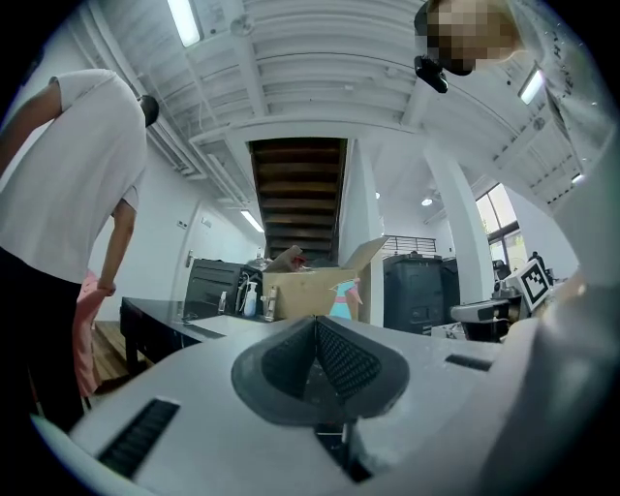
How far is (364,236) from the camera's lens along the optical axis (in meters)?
1.21

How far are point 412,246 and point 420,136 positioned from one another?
4.57m

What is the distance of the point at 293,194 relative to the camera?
215.9 cm

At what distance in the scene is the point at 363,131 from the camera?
4.330 feet

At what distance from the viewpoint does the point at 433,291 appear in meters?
1.00

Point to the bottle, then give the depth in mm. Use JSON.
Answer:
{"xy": [342, 299], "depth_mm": 391}

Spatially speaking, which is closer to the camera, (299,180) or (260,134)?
(260,134)

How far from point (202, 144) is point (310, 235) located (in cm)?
227.3

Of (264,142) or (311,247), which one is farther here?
(311,247)

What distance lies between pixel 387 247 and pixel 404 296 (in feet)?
14.32

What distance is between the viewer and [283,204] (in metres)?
2.24

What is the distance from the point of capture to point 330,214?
93.90 inches

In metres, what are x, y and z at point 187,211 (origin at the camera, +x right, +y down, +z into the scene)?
(-2.207, -0.617, 2.095)

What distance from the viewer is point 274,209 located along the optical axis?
7.681 feet

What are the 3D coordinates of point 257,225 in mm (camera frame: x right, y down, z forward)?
(-1358, -525, 3470)

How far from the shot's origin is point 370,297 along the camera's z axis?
941 mm

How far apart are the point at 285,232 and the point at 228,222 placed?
1.85m

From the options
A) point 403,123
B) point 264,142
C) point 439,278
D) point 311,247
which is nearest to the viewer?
point 439,278
